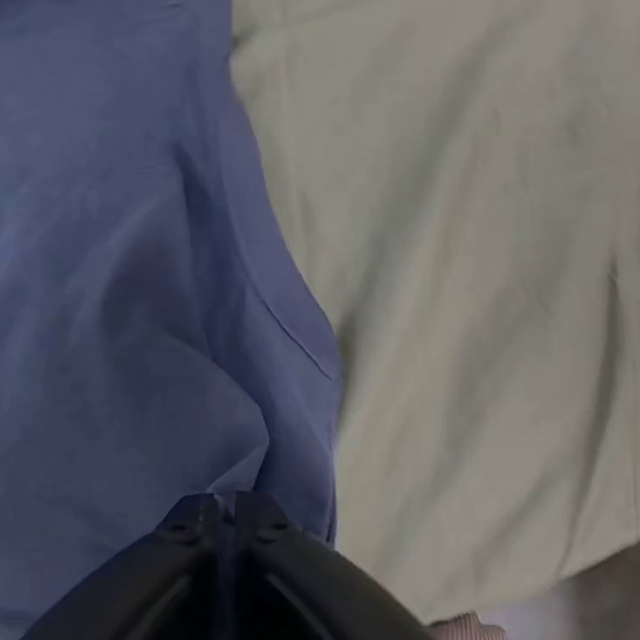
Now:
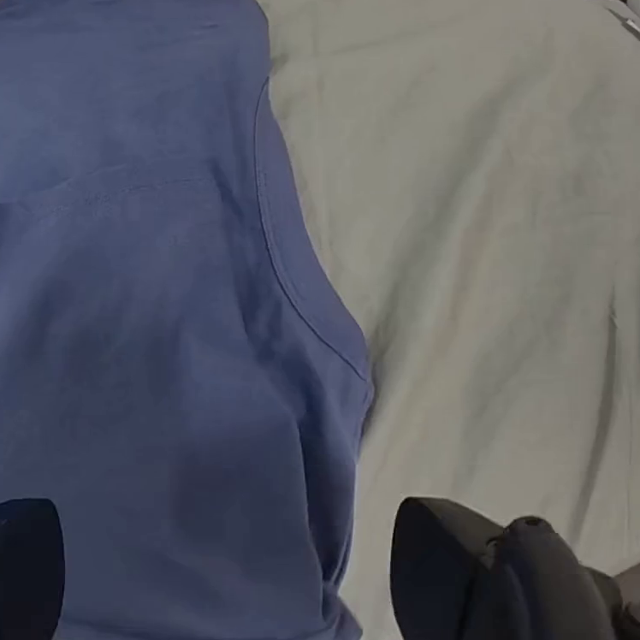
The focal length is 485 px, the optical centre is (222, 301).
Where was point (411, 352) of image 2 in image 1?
[391, 335]
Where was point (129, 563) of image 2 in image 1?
hidden
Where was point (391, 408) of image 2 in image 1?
[370, 396]
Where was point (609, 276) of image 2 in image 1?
[609, 232]
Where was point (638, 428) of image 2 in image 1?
out of view
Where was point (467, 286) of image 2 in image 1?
[450, 257]
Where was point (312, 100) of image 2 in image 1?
[281, 72]
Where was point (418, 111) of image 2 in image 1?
[394, 71]
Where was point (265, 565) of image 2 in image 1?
hidden
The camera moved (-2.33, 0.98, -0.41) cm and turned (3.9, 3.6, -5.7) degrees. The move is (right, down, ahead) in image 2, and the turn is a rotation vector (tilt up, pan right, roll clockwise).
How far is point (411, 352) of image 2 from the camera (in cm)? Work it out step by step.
Same point in image 1: (391, 335)
Lens distortion: too large to triangulate
Depth by eye ≈ 17.3 cm
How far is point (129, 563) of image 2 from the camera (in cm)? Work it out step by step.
Same point in image 1: hidden, so can't triangulate
Depth by eye ≈ 16.1 cm
